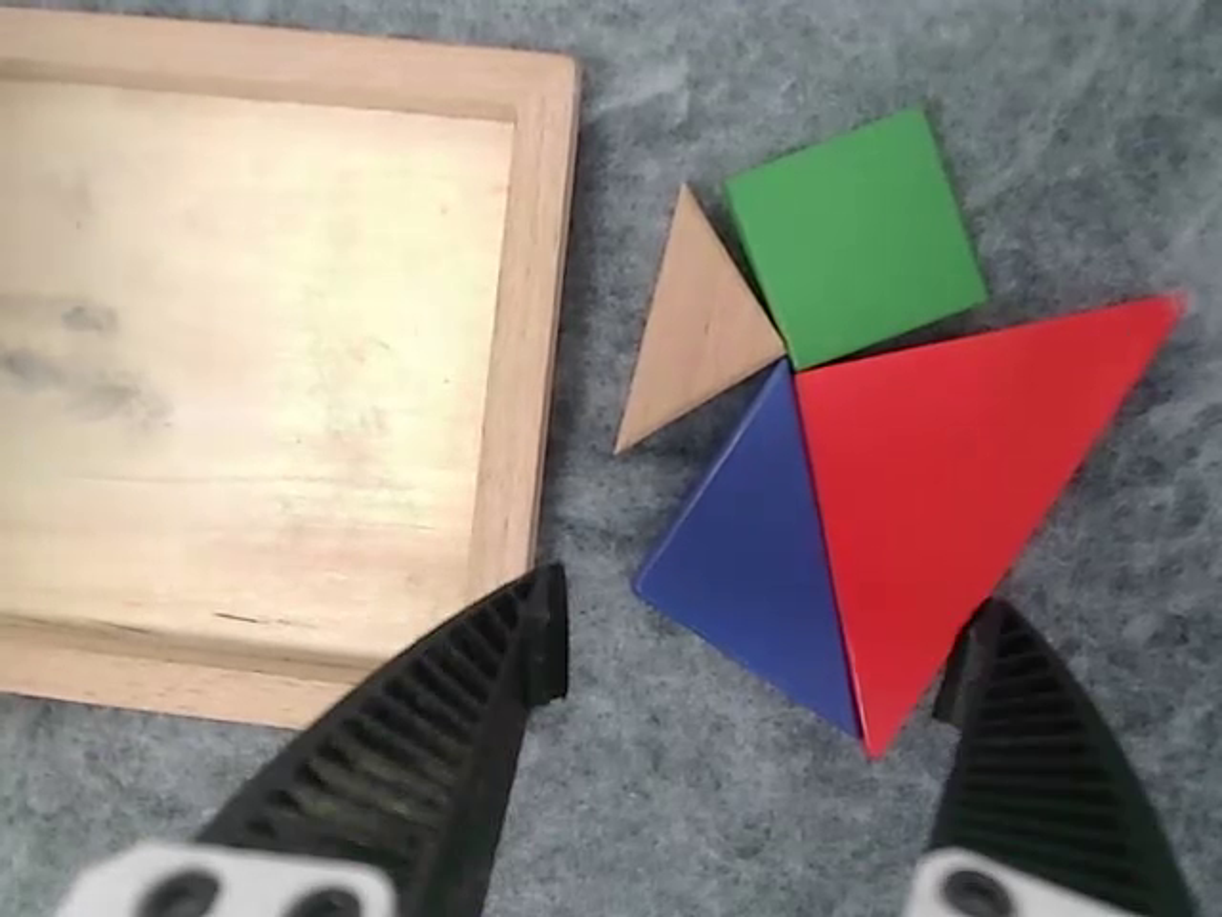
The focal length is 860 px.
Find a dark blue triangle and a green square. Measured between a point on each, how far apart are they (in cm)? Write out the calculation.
Dark blue triangle: pixel (764, 554), depth: about 14.9 cm
Green square: pixel (852, 234), depth: about 14.8 cm
Offset in the image plane: about 5.7 cm
Depth offset = 14.9 - 14.8 = 0.1 cm
Distance = sqrt(offset in the image plane^2 + depth offset^2) = sqrt(5.7^2 + 0.1^2) = 5.7 cm
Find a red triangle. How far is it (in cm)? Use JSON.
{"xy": [957, 478], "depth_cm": 14.8}
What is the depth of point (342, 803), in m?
0.083
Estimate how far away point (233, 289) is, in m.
0.161
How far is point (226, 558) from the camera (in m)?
0.163
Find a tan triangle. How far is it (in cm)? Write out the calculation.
Pixel: (690, 335)
Edges: (646, 318), (783, 352)
Span in the image = sqrt((783 - 646)^2 + (352 - 318)^2) = 141 px
Physical span: about 2.5 cm
Depth = focal length * physical span / span in the image = 860 * 2.5 / 141 = 15.2 cm
